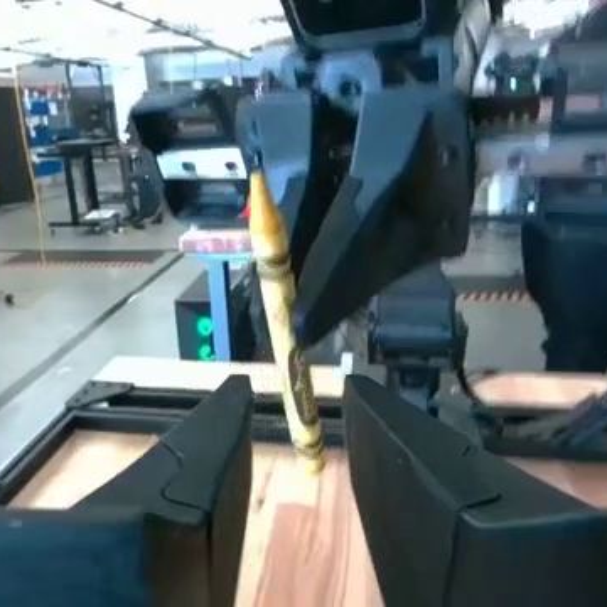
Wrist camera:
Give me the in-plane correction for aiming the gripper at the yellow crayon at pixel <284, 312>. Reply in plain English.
Translate 0.1 inches left and 0.3 inches up.

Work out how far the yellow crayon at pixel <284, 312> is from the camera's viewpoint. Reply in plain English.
I'd say 5.4 inches.

